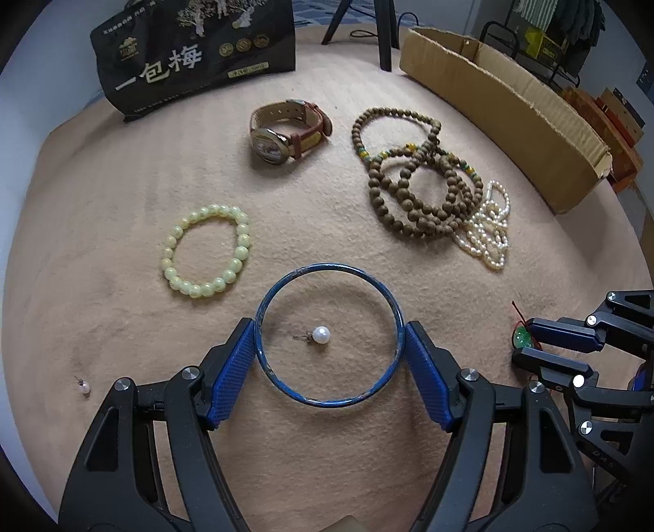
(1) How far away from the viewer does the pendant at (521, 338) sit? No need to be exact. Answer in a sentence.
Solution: Looking through the camera, the pendant at (521, 338) is about 12 cm away.
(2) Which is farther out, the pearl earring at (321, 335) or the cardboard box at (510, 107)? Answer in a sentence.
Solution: Between the cardboard box at (510, 107) and the pearl earring at (321, 335), the one that lies farther from the camera is the cardboard box.
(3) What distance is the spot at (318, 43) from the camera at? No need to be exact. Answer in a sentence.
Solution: The spot at (318, 43) appears at a camera distance of 29 cm.
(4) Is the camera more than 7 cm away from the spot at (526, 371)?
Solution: Yes
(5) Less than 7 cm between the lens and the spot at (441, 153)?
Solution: No
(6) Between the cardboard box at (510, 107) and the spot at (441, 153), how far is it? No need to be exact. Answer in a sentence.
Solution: The segment joining the spot at (441, 153) and the cardboard box at (510, 107) has a length of 9 cm.
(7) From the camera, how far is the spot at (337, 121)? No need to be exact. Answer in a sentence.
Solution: The photo places the spot at (337, 121) at a depth of 19 cm.
